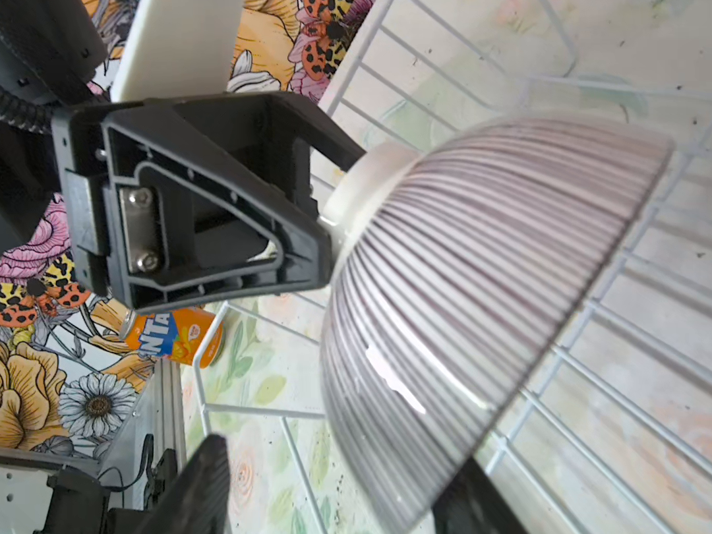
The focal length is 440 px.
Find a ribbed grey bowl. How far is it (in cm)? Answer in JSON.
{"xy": [488, 242], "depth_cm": 7.8}
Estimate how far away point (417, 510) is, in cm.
7.6
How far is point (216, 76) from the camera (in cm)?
18.8
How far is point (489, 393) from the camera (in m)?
0.068
